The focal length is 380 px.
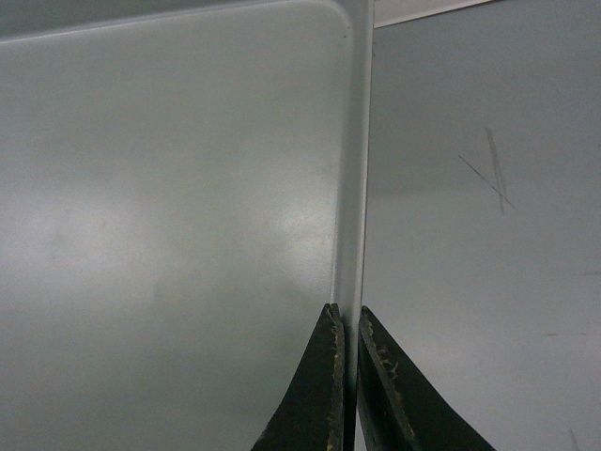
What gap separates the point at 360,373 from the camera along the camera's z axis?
0.082 m

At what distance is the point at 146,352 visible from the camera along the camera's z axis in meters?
0.112

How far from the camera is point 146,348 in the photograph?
112 mm

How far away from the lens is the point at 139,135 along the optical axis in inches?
5.42

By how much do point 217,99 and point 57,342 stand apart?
0.097 metres

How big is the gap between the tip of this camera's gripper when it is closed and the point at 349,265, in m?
0.014

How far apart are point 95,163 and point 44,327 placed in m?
0.059

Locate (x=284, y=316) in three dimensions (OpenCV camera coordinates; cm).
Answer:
(-0.7, 2.4, 10.8)

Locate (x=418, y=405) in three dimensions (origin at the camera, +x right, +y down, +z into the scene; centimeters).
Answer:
(1.9, 3.0, 6.6)

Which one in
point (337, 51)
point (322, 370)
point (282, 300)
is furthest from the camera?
point (337, 51)

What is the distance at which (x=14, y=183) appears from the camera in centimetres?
15.1

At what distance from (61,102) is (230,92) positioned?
2.94 inches

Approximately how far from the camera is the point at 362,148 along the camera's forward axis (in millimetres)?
121

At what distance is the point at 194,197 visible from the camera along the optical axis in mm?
124

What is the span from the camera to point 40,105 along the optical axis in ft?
0.511

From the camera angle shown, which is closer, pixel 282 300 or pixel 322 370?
pixel 322 370

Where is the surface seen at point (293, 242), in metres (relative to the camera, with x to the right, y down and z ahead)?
(-0.004, 0.003, 0.112)

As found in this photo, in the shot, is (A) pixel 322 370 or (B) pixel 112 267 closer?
(A) pixel 322 370

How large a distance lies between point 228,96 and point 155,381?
9.8 cm

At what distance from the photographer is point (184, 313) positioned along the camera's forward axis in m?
0.113

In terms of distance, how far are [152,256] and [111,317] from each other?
0.023 meters

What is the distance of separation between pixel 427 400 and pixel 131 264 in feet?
0.320

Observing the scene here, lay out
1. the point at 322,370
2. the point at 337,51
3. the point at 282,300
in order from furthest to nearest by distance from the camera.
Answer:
the point at 337,51
the point at 282,300
the point at 322,370

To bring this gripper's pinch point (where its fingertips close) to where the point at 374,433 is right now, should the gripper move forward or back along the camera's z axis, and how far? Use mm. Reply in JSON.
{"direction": "back", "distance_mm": 26}

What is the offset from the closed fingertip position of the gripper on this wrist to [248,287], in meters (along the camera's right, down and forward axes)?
(-0.026, -0.007, 0.010)

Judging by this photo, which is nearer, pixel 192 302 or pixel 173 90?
pixel 192 302

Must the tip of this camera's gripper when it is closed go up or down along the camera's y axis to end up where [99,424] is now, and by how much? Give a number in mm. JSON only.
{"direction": "down", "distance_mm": 35}
